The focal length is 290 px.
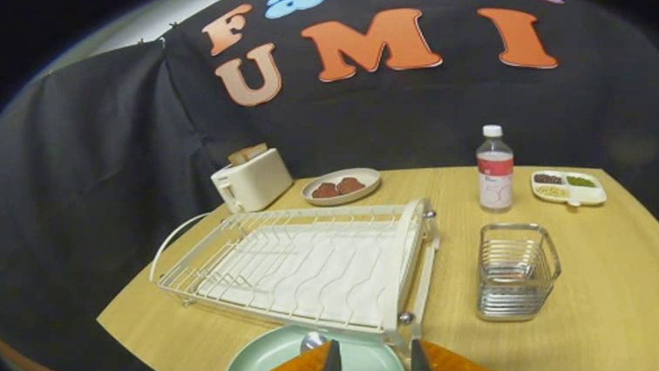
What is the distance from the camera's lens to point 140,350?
1.254 ft

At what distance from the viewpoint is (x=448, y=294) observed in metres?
0.319

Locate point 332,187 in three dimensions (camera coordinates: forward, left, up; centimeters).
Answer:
(71.5, -0.7, -0.4)

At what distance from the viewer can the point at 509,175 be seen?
0.390 meters

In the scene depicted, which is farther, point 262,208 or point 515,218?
point 262,208

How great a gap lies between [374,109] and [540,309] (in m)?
0.721

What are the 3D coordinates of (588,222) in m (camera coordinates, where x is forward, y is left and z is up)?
(0.320, -0.416, -0.037)

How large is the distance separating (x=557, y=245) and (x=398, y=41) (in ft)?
2.212

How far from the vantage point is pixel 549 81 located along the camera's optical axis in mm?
526

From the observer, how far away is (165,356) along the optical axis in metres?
0.349

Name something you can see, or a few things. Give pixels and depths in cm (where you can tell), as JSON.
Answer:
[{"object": "clear plastic bottle", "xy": [493, 168]}, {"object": "cream toaster", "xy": [252, 179], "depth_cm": 72.5}, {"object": "round light-wood counter", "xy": [608, 315]}, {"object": "white wire dish rack", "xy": [303, 266]}, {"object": "small shiny metal spoon bowl", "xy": [314, 340]}, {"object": "white divided tray", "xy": [567, 186], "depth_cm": 40.2}]

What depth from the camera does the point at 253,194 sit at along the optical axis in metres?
0.727

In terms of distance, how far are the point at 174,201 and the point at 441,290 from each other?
1152 mm

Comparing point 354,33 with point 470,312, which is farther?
point 354,33

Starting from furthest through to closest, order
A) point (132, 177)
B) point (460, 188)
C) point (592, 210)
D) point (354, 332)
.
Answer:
point (132, 177) > point (460, 188) > point (592, 210) > point (354, 332)

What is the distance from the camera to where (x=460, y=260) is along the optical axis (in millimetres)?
365

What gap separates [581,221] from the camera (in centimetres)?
33.0

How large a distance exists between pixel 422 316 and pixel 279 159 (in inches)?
26.08
